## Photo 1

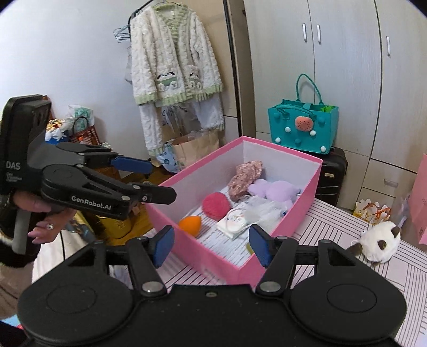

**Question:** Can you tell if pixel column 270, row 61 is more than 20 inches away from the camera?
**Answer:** Yes.

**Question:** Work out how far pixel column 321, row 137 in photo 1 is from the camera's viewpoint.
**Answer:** 29.9 inches.

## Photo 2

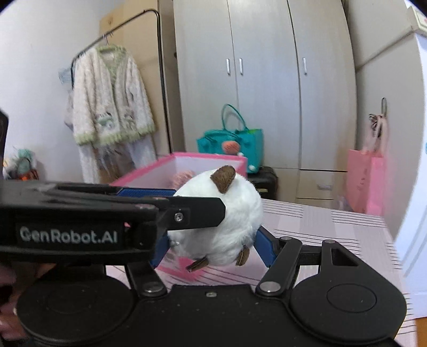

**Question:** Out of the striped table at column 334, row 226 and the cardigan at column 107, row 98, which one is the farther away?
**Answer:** The cardigan.

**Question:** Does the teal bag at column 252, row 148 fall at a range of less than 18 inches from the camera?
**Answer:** No.

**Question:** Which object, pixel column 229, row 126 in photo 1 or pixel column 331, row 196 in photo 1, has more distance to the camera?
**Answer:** Pixel column 229, row 126 in photo 1.

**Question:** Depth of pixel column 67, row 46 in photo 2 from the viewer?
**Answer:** 41.1 inches.

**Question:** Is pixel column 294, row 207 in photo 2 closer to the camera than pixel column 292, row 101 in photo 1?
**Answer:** Yes.

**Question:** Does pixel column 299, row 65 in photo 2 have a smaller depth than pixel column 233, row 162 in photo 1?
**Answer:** No.

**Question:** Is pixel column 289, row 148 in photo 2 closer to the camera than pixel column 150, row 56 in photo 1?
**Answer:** No.

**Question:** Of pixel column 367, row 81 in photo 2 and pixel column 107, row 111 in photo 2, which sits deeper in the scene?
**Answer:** Pixel column 107, row 111 in photo 2.

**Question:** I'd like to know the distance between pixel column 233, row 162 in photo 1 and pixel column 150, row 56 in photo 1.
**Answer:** 32.9 inches.

